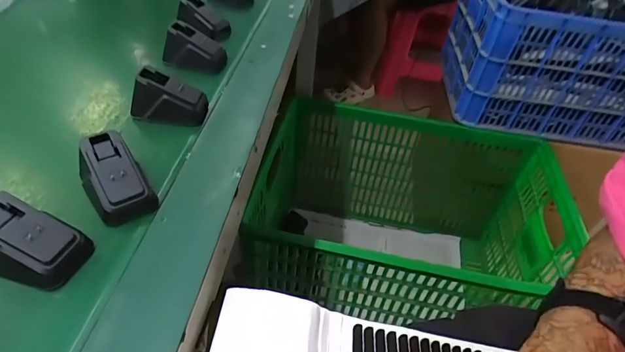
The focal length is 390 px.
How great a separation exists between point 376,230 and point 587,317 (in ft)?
3.120

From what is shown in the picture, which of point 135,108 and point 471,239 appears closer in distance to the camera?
point 135,108

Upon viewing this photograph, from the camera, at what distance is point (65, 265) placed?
0.260 m

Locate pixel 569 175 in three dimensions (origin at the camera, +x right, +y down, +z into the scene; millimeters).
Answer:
(687, -3, 1054)

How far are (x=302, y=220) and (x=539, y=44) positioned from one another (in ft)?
2.472

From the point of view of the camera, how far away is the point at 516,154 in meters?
1.015

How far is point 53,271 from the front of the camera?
0.252m

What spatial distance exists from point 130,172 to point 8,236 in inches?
3.31

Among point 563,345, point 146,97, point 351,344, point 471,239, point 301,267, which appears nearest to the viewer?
point 563,345

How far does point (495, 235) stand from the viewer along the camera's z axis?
117.0 cm

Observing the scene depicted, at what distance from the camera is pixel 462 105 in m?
0.957

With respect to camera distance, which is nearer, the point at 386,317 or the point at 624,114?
the point at 386,317

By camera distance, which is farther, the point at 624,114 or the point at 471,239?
the point at 471,239

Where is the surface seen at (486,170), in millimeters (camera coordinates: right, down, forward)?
(468, -15, 1057)

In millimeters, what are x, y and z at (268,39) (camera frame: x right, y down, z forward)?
(-60, -186, 537)

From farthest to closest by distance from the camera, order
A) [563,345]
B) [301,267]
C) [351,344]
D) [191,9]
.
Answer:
[301,267], [191,9], [351,344], [563,345]

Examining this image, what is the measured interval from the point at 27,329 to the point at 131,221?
0.305ft

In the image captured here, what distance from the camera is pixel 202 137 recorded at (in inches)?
14.68

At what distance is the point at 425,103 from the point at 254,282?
3.672ft

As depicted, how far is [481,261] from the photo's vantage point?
1.185 metres

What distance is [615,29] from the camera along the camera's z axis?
0.796 metres

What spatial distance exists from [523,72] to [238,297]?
85.9cm

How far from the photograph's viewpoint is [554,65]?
86.6 cm
